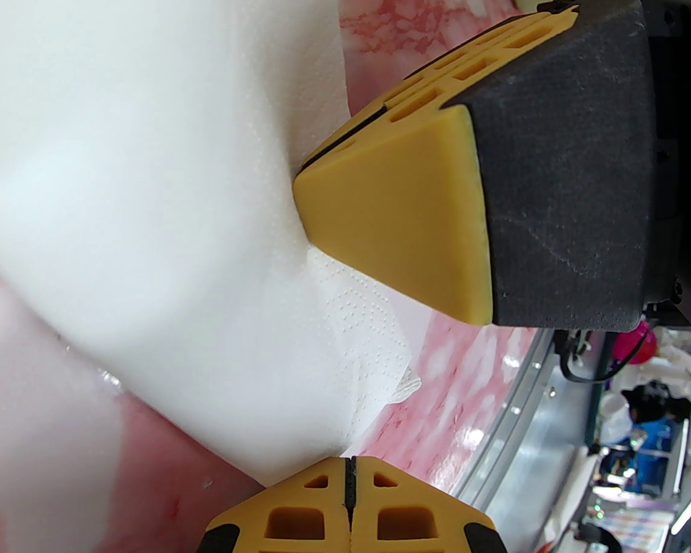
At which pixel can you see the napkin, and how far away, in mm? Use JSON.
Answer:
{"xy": [151, 199], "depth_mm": 58}

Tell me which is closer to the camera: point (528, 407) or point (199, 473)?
point (199, 473)

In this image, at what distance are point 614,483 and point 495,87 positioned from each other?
3.568 m

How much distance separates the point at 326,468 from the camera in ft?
0.271

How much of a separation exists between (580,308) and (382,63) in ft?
0.256

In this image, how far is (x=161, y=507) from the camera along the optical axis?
6.2 cm

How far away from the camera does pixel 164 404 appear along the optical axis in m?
0.062

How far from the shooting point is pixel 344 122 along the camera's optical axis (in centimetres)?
8.9

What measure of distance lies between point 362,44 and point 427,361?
3.74 inches

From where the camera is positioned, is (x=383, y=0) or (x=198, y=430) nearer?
(x=198, y=430)

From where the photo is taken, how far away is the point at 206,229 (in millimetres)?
65

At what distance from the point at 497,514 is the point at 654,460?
3.506m

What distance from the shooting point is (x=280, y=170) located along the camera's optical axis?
76mm

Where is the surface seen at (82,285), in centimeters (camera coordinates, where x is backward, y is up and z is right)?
(-5.0, -0.2, -3.8)

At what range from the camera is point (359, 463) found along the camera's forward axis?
84 mm

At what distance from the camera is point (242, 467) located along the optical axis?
7.5 centimetres

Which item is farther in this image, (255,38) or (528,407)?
(528,407)

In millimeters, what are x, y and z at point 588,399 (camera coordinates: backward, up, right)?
(-580, -209, 409)
